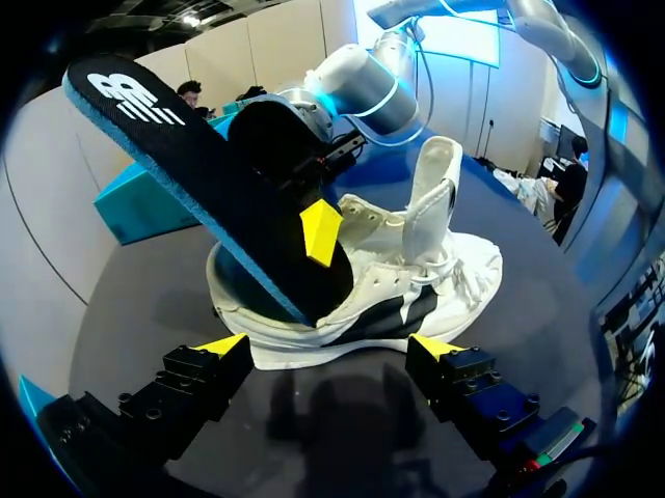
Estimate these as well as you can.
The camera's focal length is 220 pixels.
> Is the gap between the camera and the surface at (281, 210) smaller than 5 cm? Answer yes or no.
no
> Estimate depth: the surface at (506, 156). Use centimeters.
177.5 cm
> Depth-wise, which is further back, the surface at (302, 336) or the surface at (160, 226)?
the surface at (160, 226)
> How far back from the lens is the surface at (403, 281)? Use centimeters.
13.5 cm
